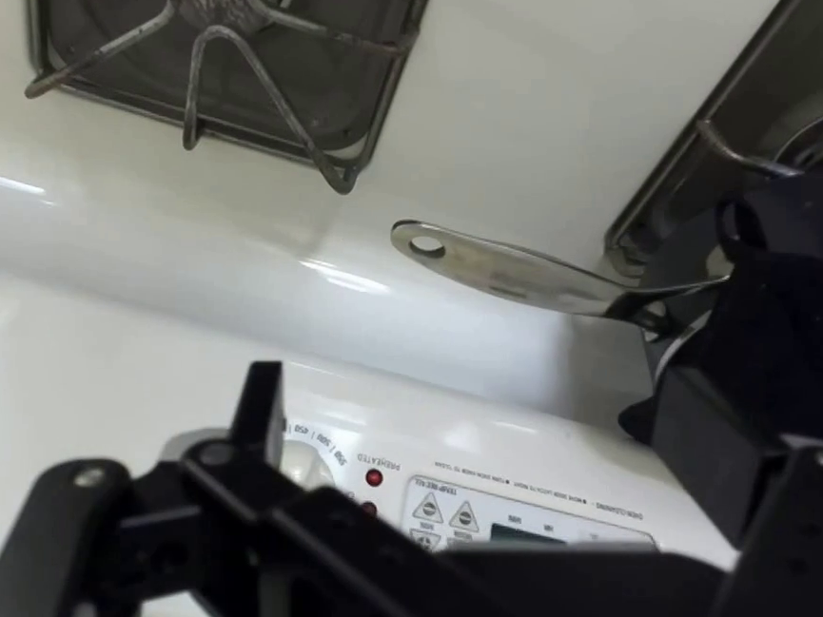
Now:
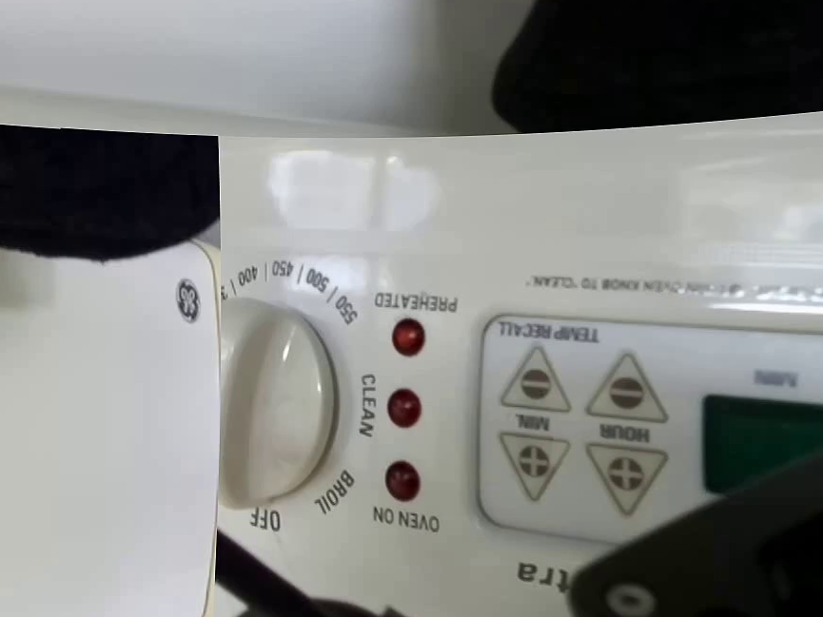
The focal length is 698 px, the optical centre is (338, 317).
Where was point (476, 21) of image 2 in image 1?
[592, 368]
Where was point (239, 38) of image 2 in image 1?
[474, 358]
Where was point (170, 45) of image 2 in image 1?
[442, 357]
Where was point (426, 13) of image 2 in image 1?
[567, 360]
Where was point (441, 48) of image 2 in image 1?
[574, 378]
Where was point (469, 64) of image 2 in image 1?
[588, 389]
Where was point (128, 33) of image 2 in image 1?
[423, 348]
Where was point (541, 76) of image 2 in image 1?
[652, 421]
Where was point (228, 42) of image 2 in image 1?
[469, 360]
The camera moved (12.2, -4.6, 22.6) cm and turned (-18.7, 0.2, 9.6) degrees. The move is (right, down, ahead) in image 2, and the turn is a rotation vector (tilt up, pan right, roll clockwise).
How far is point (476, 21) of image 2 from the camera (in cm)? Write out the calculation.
Same point in image 1: (592, 368)
Lens distortion: small
With the camera's turn undone = (592, 368) rotated by (18.7, -0.2, -9.6) degrees = (585, 92)
Shift in x = 585 − 476 = 109 px
Pixels from centre = 585 − 338 = 247 px
Depth = (focal length × move right − pixels from centre × move ahead) ÷ shift = (698 × 12.2 − 247 × 22.6) ÷ 109 = (8515.6 − 5582.2) ÷ 109 = 2933.4 ÷ 109 = 26.9 cm
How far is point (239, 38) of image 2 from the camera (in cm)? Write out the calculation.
Same point in image 1: (474, 358)
Lens distortion: small
With the camera's turn undone = (474, 358) rotated by (18.7, -0.2, -9.6) degrees = (462, 102)
Shift in x = 462 − 239 = 223 px
Pixels from centre = 462 − 338 = 124 px
Depth = (focal length × move right − pixels from centre × move ahead) ÷ shift = (698 × 12.2 − 124 × 22.6) ÷ 223 = (8515.6 − 2802.4) ÷ 223 = 5713.2 ÷ 223 = 25.6 cm
